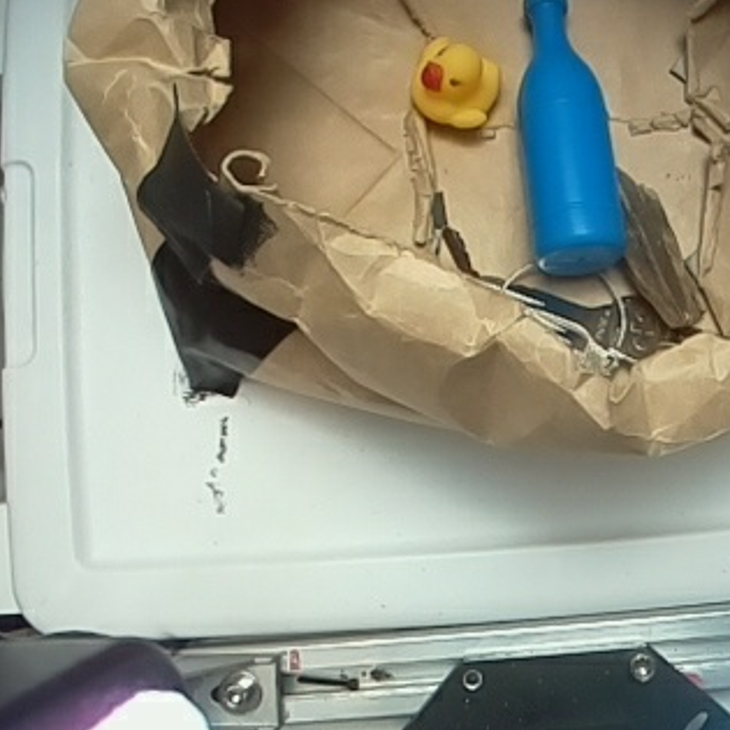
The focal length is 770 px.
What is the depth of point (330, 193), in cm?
31.4
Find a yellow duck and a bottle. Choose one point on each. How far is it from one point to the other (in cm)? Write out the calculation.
Yellow duck: pixel (455, 82), depth ≈ 30.4 cm
Bottle: pixel (568, 137), depth ≈ 29.1 cm
Offset in the image plane ≈ 5.2 cm
Depth offset = 30.4 − 29.1 = 1.3 cm
Straight-line distance = √(offset in the image plane² + depth offset²) = √(5.2² + 1.3²) = 5.4 cm
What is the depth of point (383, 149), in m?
0.318
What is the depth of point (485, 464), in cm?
31.7
